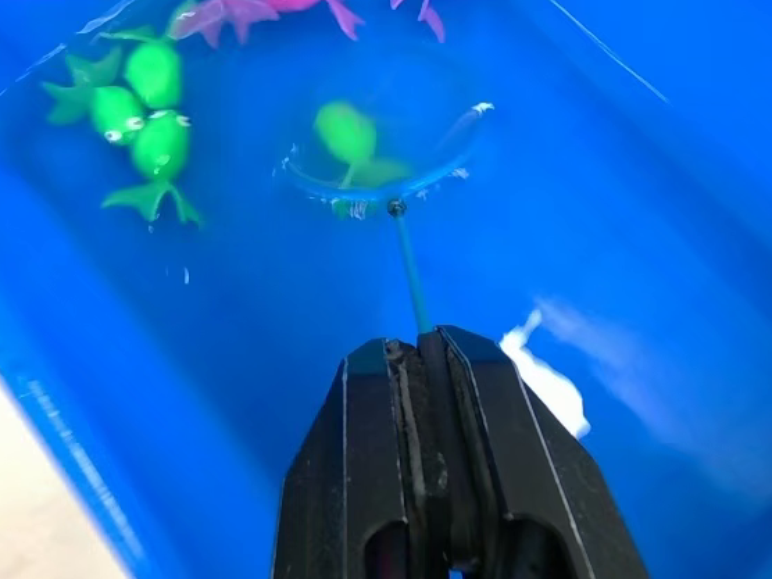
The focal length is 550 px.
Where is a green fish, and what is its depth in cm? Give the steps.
Pixel: (158, 150)
Endpoints: (151, 221), (157, 112)
Size in the image = sqrt((157 - 151)**2 + (221 - 112)**2) = 109 px
Physical size ~ 3.5 cm
Depth = focal length * physical size / size in the image = 550 * 3.5 / 109 = 17.7 cm
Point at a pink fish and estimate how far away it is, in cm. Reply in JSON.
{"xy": [183, 27], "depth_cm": 18.6}
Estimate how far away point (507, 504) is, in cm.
5.5
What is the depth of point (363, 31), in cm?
19.1
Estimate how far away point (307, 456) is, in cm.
6.4
